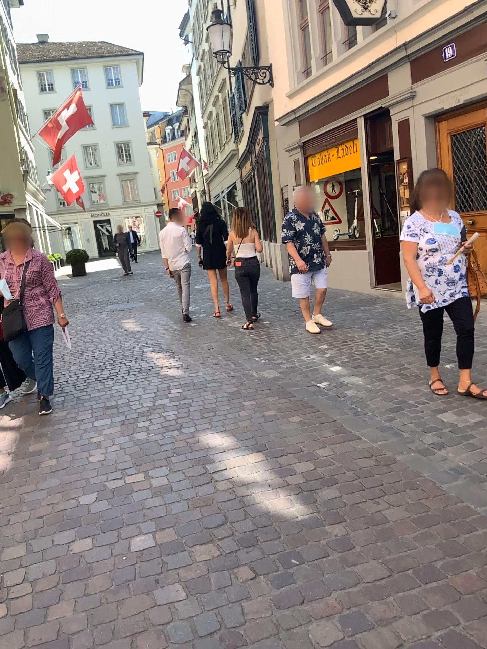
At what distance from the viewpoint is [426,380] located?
13.9ft

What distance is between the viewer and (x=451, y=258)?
364 cm

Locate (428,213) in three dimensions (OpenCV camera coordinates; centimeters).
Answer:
(125, -74, 368)

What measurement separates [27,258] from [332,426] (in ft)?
8.78

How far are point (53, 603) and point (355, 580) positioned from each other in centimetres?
113

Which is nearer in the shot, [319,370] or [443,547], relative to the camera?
[443,547]

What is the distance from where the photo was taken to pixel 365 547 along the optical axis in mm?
2189

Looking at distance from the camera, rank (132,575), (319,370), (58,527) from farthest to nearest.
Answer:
(319,370)
(58,527)
(132,575)

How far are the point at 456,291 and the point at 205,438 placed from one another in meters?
1.95

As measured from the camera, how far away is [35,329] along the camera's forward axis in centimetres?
435

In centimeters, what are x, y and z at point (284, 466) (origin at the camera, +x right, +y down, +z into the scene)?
(22, 79, 299)

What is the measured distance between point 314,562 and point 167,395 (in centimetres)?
257

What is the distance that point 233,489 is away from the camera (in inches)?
109

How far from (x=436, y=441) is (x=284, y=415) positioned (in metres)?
1.07

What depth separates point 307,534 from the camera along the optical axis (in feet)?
7.60

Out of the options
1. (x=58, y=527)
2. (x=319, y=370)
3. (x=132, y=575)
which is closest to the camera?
(x=132, y=575)

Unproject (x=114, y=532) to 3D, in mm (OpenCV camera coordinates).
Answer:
(-592, 954, 2469)

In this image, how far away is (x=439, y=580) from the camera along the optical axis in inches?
77.3

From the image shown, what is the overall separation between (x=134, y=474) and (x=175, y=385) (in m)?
1.76

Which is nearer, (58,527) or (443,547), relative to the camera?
(443,547)

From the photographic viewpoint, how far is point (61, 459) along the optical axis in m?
3.36

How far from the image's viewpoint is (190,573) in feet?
6.99
